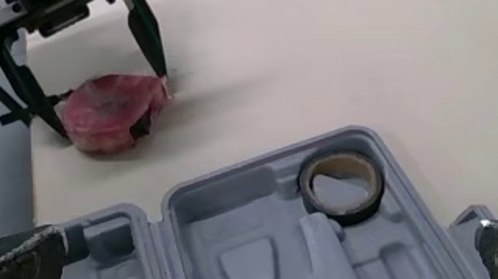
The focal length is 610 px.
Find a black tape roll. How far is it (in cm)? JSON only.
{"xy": [359, 165], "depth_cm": 32.2}
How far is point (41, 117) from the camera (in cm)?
40.6
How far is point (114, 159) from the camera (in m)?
0.384
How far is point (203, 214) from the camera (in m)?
0.332
